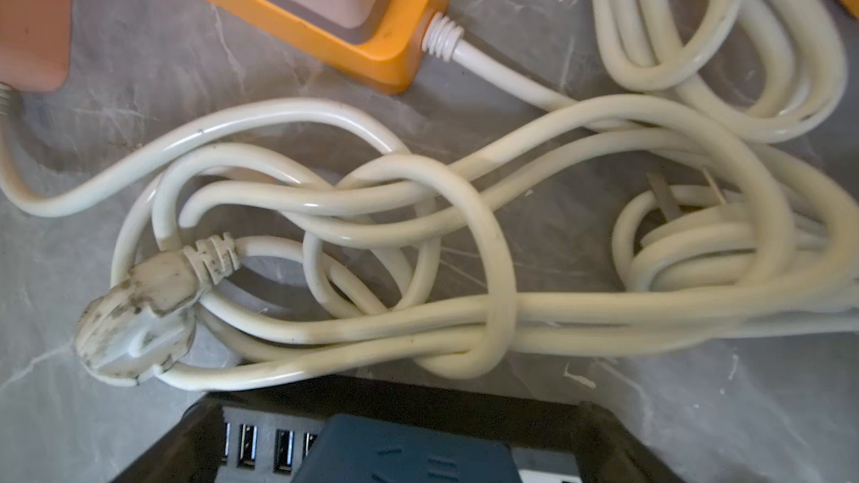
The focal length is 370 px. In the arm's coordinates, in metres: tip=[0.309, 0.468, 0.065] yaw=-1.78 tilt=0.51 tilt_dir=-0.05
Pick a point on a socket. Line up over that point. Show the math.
Socket: at (251, 452)
Going straight down, the gripper lands at: (402, 358)
Offset right in the image ≈ -0.046 m
Offset up in the image ≈ -0.019 m
Image right, in the arm's axes = (cos(yaw), sin(yaw)) = (cos(-1.78), sin(-1.78)) = (-0.208, -0.978)
Image up, in the arm's axes = (-sin(yaw), cos(yaw)) = (0.978, -0.208)
Move = offset right × image right + offset up × image up = -0.046 × (-0.208, -0.978) + (-0.019) × (0.978, -0.208) = (-0.009, 0.049) m
Goal = tip + move = (0.309, 0.468) + (-0.009, 0.049) = (0.300, 0.517) m
Length of the move = √((-0.009)² + 0.049²) = 0.050 m
Lined up before moving (within 0.02 m)? 0.050 ≥ 0.02, so no
